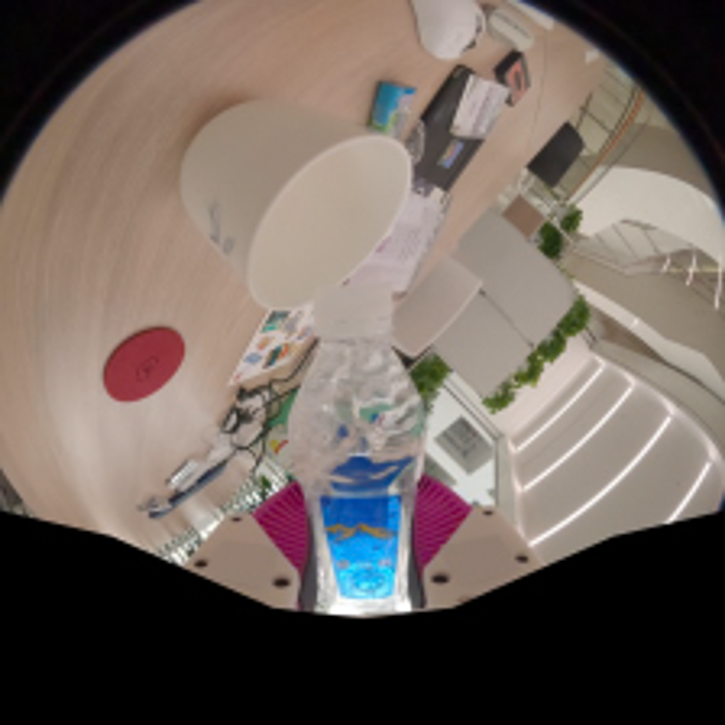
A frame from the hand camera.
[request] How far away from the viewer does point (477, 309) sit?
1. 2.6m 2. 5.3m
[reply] 1.
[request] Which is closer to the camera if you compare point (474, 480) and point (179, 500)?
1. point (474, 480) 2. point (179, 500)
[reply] 2.
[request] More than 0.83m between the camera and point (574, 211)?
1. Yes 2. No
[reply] 1.
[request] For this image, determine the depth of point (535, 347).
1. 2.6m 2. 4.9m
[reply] 1.
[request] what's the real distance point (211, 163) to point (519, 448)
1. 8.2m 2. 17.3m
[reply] 1.
